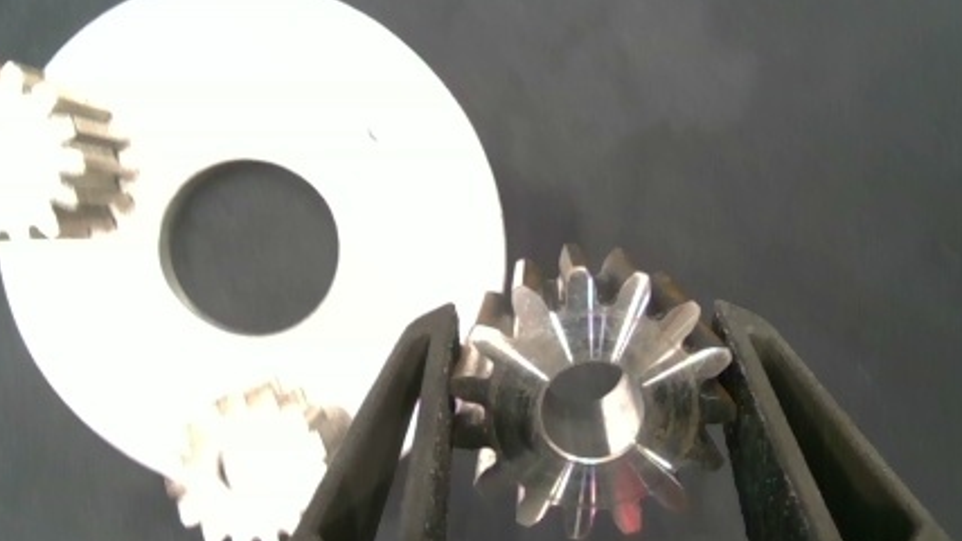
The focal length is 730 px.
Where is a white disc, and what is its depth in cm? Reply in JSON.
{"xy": [242, 71], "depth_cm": 18.9}
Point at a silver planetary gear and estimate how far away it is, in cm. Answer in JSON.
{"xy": [266, 438], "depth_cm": 17.9}
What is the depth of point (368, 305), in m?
0.203
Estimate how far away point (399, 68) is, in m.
0.189
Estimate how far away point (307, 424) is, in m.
0.182
